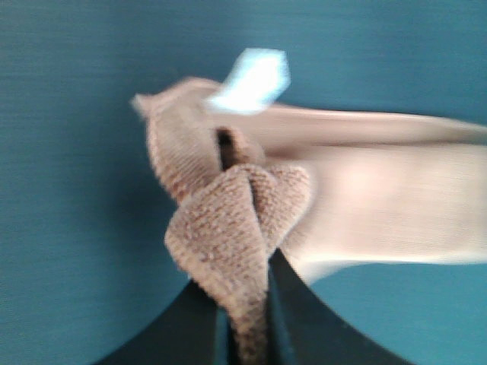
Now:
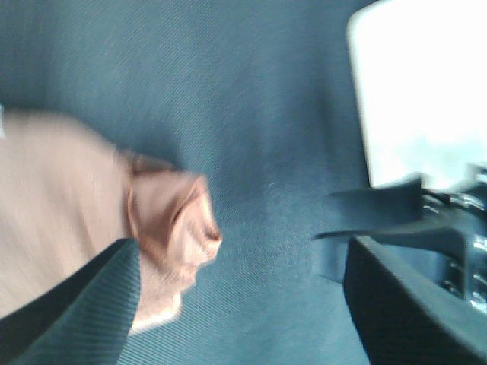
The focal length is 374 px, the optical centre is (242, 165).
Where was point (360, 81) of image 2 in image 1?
out of view
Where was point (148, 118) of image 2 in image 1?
[389, 60]
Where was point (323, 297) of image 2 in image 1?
out of view
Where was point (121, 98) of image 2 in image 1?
[369, 41]
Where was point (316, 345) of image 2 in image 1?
out of view
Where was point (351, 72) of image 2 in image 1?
out of view
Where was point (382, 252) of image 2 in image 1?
on the gripper
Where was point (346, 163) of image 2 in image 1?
out of view
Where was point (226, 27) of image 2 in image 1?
out of view
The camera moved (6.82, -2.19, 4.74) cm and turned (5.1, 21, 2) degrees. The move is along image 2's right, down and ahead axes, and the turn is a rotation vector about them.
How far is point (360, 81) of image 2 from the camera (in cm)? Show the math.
Same point in image 1: out of view, so can't triangulate
Estimated depth ≈ 47.0 cm
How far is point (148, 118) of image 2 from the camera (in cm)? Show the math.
Same point in image 1: (389, 60)
Lens distortion: small
With the camera's turn undone = (389, 60) rotated by (-5.1, -21, -2) degrees = (241, 99)
Disparity in x = 241 − 148 = 93 px
Pixels from centre = 241 − 242 = -1 px
Depth = (focal length × move right − pixels from centre × move ahead) / disparity = (374 × 6.82 − (-1) × 4.74) / 93 = (2550.68 − (-4.74)) / 93 = 2555.42 / 93 = 27.5 cm
